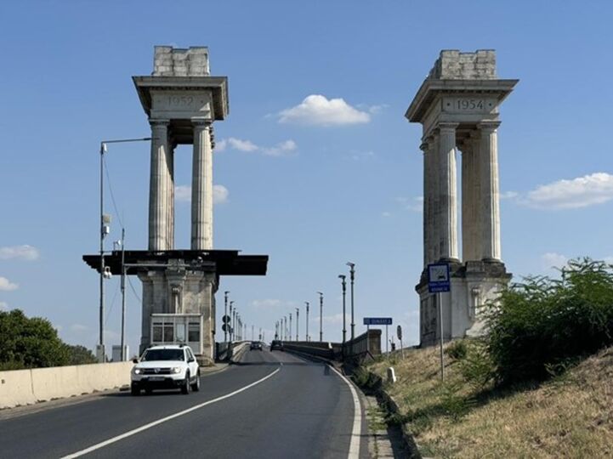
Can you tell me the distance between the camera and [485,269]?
70.0 meters

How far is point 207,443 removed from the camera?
17.0 m

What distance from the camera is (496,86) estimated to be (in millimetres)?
72375

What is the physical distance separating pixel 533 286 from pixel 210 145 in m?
58.5

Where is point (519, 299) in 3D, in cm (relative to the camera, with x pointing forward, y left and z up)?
(1992, -418, -137)

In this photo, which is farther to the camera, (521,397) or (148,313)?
(148,313)

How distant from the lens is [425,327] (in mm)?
75000

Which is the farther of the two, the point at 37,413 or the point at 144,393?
the point at 144,393

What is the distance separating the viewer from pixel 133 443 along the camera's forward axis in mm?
17000

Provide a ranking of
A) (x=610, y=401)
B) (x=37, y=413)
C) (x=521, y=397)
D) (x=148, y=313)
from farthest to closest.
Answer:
(x=148, y=313), (x=37, y=413), (x=521, y=397), (x=610, y=401)

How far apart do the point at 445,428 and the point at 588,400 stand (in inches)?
102

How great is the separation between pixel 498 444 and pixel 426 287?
198 feet

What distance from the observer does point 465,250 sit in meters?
79.4

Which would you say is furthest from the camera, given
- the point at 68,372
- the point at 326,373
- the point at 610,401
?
the point at 326,373

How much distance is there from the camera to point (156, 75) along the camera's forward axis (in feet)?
246

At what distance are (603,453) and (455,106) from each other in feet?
209

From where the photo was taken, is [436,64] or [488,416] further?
[436,64]

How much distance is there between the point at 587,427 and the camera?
12.6m

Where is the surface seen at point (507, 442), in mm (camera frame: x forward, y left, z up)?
(12992, -2573, -2720)

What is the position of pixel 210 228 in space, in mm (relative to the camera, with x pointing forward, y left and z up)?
(75938, 7171, 95)

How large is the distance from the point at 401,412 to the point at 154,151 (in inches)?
2178

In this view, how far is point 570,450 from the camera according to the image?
38.2ft

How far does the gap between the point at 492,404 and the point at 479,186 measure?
195 feet
